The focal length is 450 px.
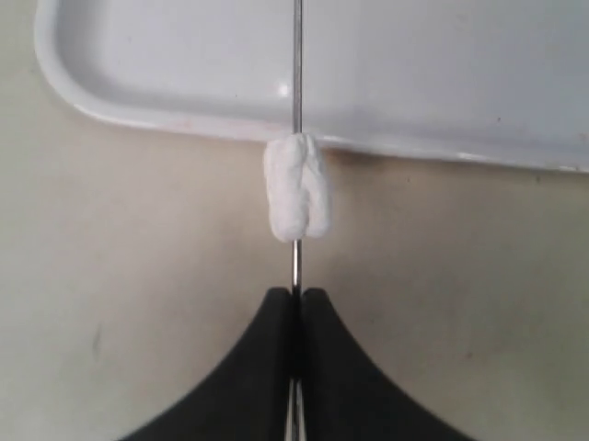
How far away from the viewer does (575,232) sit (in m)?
0.183

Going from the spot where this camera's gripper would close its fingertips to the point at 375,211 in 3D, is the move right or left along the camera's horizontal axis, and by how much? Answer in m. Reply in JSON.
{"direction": "right", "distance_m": 0.029}

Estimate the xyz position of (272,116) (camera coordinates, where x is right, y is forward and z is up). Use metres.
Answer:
(-0.007, 0.166, 0.031)

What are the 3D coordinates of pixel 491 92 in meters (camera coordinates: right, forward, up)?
(0.081, 0.186, 0.044)

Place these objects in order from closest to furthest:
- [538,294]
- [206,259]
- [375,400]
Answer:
[375,400] < [206,259] < [538,294]

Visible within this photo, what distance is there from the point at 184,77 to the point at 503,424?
0.552 ft

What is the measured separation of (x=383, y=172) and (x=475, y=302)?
0.059 meters

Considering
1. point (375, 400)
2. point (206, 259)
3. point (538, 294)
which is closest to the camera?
point (375, 400)

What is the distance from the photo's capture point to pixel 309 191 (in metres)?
0.110

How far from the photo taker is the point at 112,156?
0.155 meters

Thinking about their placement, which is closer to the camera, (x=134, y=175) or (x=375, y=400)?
(x=375, y=400)

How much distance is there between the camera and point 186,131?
0.492 feet

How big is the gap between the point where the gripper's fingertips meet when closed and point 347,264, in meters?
0.048

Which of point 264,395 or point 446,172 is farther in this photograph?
point 446,172

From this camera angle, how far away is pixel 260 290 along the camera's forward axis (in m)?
0.155

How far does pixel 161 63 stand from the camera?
0.531 feet

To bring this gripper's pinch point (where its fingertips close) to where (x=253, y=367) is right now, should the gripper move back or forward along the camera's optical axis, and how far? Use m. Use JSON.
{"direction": "back", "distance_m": 0.041}

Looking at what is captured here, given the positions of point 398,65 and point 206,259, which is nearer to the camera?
point 206,259

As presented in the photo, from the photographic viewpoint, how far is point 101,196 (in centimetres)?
15.1

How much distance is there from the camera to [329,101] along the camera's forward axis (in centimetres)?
17.2

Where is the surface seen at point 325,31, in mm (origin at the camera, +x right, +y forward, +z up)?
(13, 177, 66)

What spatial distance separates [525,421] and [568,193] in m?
0.090

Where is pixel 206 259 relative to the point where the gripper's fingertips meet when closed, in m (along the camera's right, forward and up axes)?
(-0.031, 0.034, 0.012)

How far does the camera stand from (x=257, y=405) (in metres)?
0.067

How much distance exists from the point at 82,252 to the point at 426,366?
0.404 feet

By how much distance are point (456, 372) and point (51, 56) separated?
0.570 ft

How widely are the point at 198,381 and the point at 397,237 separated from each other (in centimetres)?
8.5
